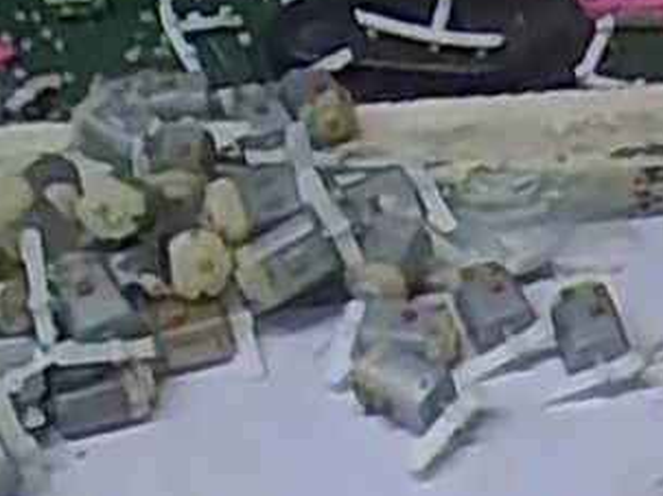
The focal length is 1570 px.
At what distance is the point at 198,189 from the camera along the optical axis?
1.585ft

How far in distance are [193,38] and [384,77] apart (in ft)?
0.29

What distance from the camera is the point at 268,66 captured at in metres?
0.58

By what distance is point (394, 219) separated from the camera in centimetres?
48.2

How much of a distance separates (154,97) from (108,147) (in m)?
0.03

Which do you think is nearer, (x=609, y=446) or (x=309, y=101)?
(x=609, y=446)

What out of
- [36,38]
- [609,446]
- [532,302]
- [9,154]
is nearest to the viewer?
[609,446]

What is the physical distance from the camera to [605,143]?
0.52m

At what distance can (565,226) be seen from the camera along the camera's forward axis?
0.50 m

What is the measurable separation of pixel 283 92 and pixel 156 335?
0.10 metres

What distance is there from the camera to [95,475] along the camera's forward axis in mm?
437

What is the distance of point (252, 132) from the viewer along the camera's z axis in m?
0.51

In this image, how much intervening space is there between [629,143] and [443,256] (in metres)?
0.08

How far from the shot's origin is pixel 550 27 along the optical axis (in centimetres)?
57.1

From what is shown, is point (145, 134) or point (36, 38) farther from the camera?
point (36, 38)

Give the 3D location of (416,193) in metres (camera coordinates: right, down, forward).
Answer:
(0.027, -0.017, 0.498)

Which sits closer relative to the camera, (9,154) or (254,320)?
(254,320)

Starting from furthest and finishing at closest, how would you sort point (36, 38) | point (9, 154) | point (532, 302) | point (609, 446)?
point (36, 38)
point (9, 154)
point (532, 302)
point (609, 446)

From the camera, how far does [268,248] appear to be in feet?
1.51

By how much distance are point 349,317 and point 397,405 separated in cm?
4.4

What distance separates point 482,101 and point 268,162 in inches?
3.40

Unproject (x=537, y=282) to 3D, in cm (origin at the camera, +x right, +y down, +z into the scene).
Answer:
(6.3, 1.1, 48.5)

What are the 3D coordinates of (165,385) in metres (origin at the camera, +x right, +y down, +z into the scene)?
(-0.047, 0.039, 0.461)
